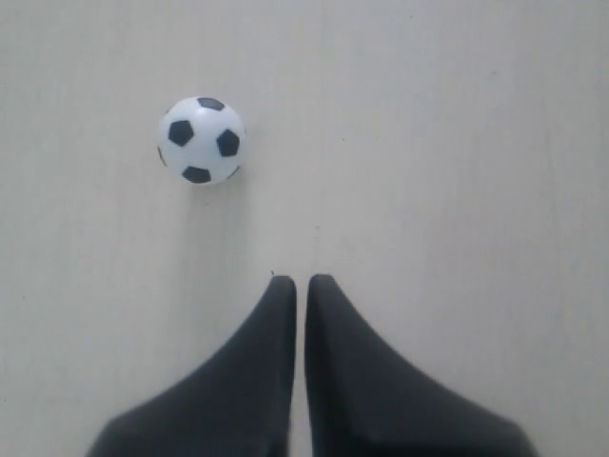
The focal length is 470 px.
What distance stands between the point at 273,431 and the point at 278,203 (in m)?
0.15

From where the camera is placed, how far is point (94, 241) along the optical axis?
0.730 feet

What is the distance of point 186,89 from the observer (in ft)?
0.69

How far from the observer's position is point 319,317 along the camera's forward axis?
0.09 meters

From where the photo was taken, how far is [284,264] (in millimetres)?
195

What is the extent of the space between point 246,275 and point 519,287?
106 millimetres

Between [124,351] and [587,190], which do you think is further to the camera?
[124,351]

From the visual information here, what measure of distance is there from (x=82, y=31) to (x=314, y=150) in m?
0.13

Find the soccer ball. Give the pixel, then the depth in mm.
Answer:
(200, 140), 169 mm

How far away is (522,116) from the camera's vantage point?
17.2 cm

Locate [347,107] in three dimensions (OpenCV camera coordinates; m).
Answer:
(0.018, -0.041, 0.190)

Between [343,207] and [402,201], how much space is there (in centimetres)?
2.3

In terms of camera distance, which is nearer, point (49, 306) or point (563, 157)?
point (563, 157)

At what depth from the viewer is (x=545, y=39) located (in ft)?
0.56

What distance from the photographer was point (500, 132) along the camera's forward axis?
6.83 inches

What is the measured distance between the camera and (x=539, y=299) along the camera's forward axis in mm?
168

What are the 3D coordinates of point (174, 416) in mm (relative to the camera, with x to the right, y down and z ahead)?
(-15, 25, 56)

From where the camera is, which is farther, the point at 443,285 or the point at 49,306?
the point at 49,306
